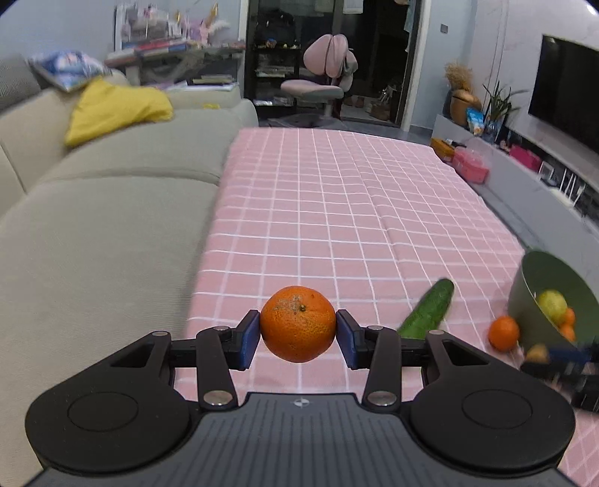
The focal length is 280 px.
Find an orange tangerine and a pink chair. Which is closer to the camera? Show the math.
Orange tangerine: pixel (298, 323), depth ≈ 12.8 cm
Pink chair: pixel (317, 59), depth ≈ 189.1 cm
Comparison: 12.8 < 189.1
Closer to the camera: orange tangerine
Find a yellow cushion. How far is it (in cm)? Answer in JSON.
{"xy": [116, 109], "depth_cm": 79.9}
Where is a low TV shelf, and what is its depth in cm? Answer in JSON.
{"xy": [524, 180], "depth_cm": 141.0}
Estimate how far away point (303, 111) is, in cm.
239.1
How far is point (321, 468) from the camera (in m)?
0.039
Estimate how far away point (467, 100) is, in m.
1.924
